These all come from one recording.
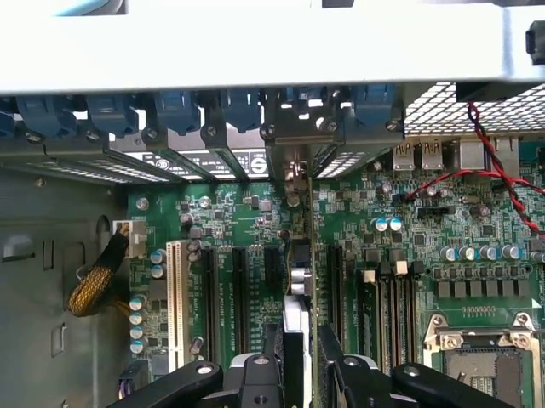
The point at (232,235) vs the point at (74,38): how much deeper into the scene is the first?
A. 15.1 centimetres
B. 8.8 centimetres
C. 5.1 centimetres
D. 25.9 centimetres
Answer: A.
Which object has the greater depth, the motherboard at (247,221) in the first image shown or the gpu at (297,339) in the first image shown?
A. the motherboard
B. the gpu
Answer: A.
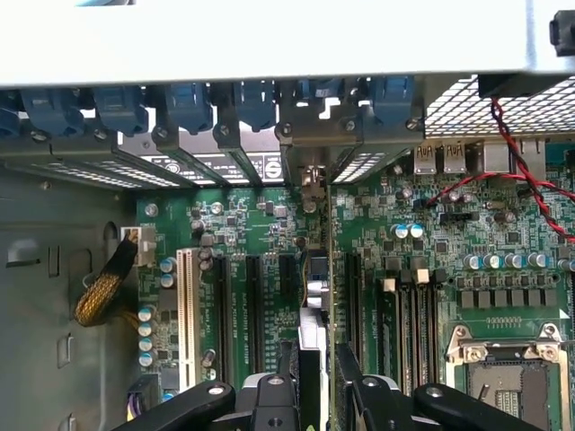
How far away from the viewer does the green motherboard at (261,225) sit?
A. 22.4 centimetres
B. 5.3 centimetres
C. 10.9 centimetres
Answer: A.
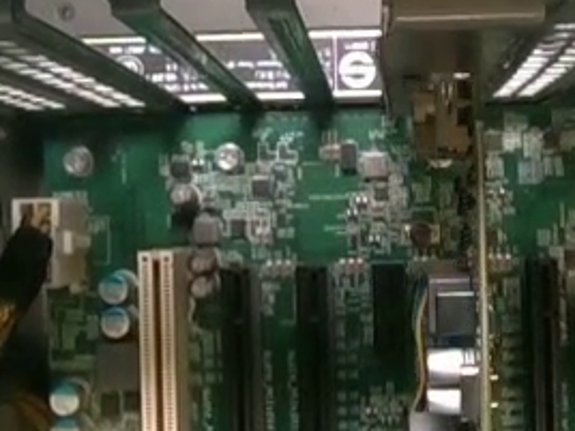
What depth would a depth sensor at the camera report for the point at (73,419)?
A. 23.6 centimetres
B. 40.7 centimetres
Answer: A.
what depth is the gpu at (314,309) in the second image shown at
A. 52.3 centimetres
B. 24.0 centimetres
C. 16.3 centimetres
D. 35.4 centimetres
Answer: C.
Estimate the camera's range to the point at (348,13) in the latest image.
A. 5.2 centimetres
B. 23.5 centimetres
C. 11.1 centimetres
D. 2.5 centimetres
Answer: B.
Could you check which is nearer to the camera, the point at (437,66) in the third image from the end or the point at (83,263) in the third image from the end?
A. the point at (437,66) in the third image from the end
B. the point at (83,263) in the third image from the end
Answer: A.
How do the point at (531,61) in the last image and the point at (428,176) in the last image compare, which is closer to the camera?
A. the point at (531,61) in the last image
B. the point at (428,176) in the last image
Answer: A.
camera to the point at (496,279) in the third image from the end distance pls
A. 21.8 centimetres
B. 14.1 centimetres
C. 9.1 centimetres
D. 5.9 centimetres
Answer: A.
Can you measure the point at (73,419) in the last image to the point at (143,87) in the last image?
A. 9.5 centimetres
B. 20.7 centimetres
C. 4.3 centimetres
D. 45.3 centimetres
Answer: A.
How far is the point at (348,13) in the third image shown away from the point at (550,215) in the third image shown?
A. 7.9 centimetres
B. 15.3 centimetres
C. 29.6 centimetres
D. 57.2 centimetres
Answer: A.
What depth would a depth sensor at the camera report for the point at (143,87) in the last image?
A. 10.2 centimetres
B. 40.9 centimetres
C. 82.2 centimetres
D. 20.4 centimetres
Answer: D.
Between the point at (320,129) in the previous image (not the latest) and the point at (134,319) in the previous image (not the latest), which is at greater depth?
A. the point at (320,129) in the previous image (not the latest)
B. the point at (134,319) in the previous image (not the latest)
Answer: B.
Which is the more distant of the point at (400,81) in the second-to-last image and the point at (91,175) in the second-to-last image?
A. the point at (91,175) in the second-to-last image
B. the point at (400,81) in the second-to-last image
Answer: A.
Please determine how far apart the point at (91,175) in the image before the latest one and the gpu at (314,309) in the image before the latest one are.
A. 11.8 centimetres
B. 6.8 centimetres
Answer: A.
